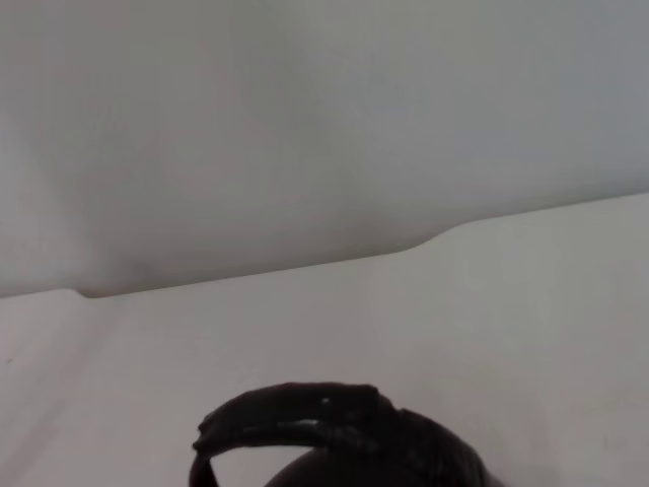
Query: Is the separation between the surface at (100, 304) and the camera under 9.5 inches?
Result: No.
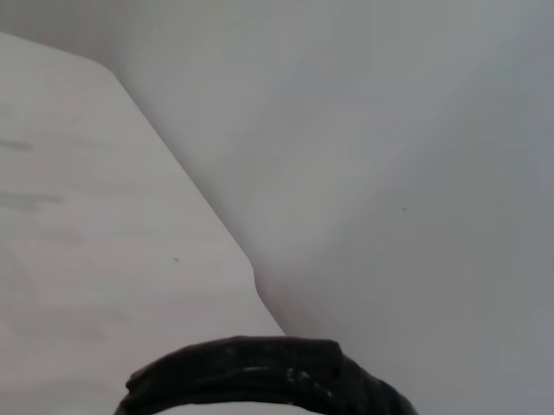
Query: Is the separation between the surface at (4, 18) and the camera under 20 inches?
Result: No.
